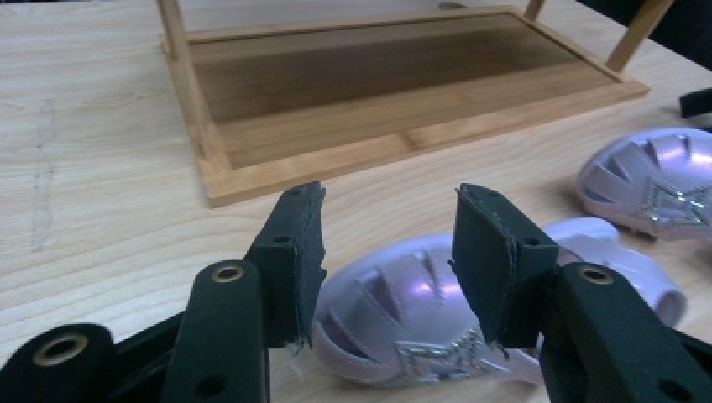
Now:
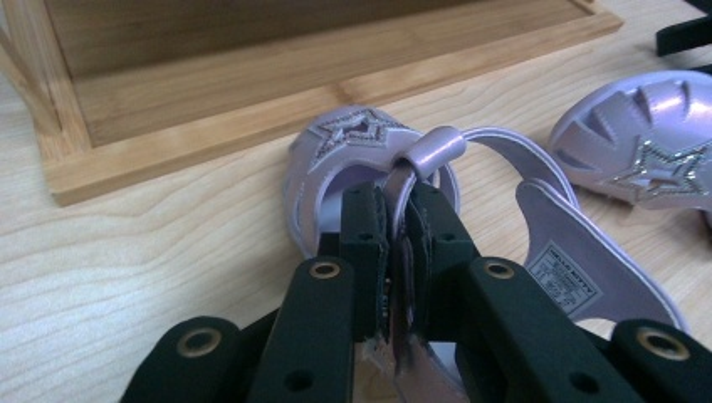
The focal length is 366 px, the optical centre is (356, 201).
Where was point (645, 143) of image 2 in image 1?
[655, 182]
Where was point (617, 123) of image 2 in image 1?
[630, 166]
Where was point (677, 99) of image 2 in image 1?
[679, 149]
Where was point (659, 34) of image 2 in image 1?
[682, 99]
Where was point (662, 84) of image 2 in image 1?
[667, 138]
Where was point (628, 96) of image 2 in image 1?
[639, 146]
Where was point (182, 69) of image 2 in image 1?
[289, 118]
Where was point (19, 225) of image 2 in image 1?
[185, 219]
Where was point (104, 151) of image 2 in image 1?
[241, 172]
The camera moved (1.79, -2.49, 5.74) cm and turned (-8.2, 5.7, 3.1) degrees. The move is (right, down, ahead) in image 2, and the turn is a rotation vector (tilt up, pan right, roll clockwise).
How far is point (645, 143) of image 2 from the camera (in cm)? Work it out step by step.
Same point in image 1: (655, 182)
Lens distortion: small
With the camera's turn undone = (655, 182) rotated by (8.2, -5.7, -3.1) degrees = (601, 117)
Shift in x = 601 - 645 = -44 px
Pixels from centre = 601 - 356 = 245 px
Depth = (focal length * move right - pixels from centre * move ahead) / shift = (366 * 1.79 - 245 * 5.74) / (-44) = (655.14 - 1406.3) / (-44) = -751.16 / (-44) = 17.1 cm
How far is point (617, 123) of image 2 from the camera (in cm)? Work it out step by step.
Same point in image 1: (630, 166)
Lens distortion: small
With the camera's turn undone = (630, 166) rotated by (8.2, -5.7, -3.1) degrees = (580, 103)
Shift in x = 580 - 617 = -37 px
Pixels from centre = 580 - 356 = 224 px
Depth = (focal length * move right - pixels from centre * move ahead) / shift = (366 * 1.79 - 224 * 5.74) / (-37) = (655.14 - 1285.76) / (-37) = -630.62 / (-37) = 17.0 cm
